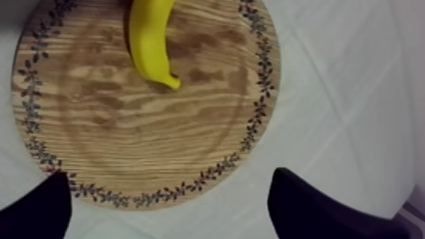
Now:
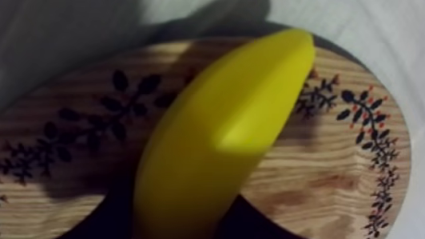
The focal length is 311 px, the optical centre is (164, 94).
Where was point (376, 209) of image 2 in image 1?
[262, 68]
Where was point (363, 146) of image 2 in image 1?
[243, 15]
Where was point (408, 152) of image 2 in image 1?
[273, 29]
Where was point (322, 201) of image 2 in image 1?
[226, 50]
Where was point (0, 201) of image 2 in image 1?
[72, 8]
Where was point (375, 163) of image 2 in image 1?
[253, 29]
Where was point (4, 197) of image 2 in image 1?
[76, 5]
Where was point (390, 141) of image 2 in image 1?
[259, 17]
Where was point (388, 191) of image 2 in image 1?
[267, 56]
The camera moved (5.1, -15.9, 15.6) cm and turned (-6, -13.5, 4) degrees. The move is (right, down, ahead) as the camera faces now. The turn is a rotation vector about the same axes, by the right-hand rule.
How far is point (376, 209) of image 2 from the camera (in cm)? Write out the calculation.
Match in image 1: (262, 68)
Lens distortion: too large to triangulate
Depth by eye ≈ 16.5 cm
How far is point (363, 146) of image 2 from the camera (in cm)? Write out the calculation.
Match in image 1: (243, 15)
Lens distortion: too large to triangulate
Depth by eye ≈ 13.8 cm
